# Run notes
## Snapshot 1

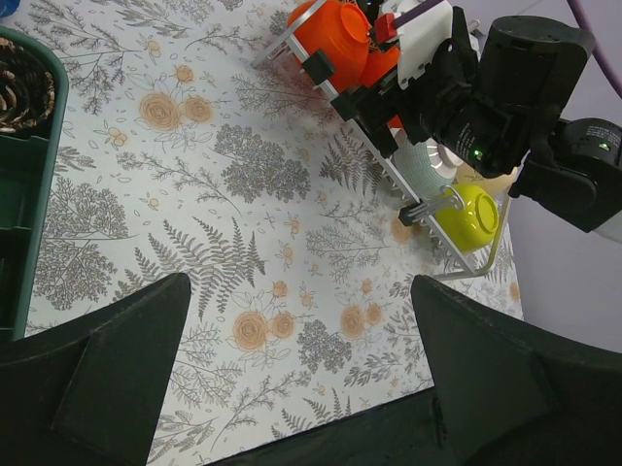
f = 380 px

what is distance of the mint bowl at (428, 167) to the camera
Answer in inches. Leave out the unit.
19.4
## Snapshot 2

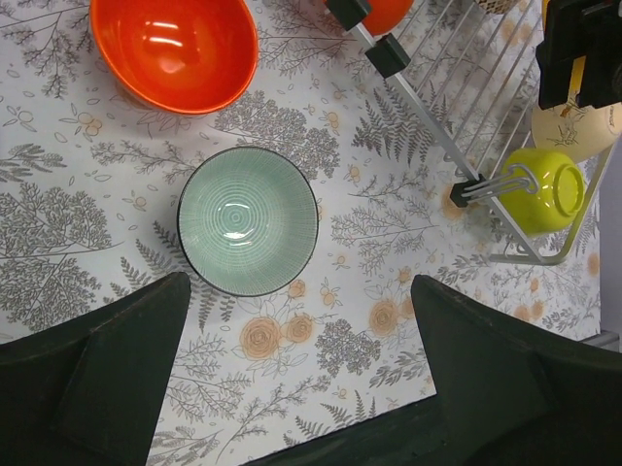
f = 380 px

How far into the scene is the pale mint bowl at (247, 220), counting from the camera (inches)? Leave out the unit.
12.9
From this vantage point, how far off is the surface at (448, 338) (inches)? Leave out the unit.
4.5
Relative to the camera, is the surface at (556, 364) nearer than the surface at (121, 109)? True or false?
true
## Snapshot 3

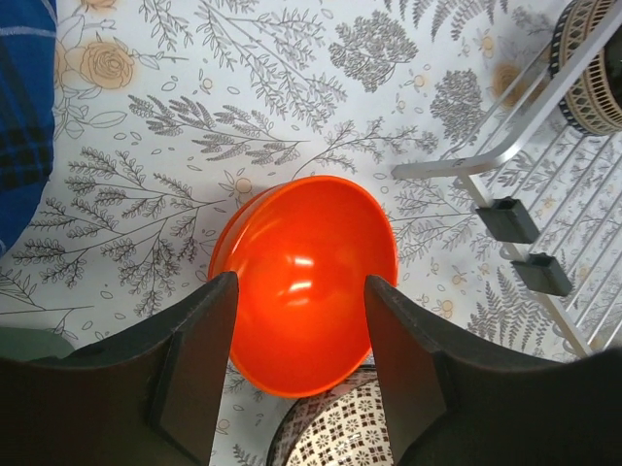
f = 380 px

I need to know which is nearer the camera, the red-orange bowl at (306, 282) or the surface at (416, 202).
red-orange bowl at (306, 282)
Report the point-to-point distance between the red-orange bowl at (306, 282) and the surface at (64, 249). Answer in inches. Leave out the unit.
5.5
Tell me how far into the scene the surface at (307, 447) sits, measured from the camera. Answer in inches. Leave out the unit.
10.0
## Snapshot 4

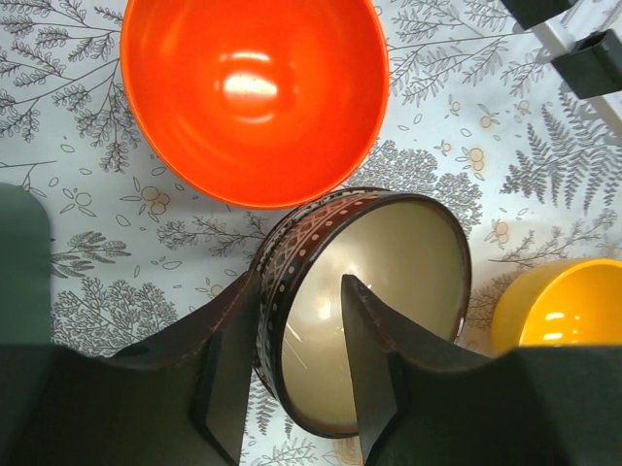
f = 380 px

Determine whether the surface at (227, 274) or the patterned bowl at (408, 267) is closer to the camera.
patterned bowl at (408, 267)
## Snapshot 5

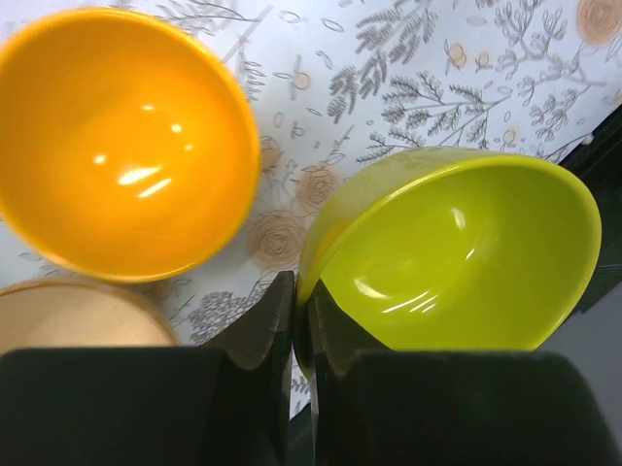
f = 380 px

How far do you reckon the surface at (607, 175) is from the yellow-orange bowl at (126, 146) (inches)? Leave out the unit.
13.0
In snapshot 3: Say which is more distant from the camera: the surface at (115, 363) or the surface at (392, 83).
surface at (392, 83)
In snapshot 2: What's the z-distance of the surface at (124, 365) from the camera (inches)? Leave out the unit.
3.8
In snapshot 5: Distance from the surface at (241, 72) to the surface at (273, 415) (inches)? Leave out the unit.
7.2
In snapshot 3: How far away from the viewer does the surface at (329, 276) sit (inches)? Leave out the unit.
9.0
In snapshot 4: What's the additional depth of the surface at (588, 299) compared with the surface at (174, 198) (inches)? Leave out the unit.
1.7
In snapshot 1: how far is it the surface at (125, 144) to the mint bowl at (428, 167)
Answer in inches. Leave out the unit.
14.0
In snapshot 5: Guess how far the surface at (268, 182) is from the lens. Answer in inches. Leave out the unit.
9.1
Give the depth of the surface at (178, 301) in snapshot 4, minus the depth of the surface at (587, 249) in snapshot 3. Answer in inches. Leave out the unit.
-5.7
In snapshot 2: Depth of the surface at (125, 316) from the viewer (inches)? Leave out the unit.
3.9
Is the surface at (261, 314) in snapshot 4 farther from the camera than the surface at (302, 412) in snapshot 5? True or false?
false
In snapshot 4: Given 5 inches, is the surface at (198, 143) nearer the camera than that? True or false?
false
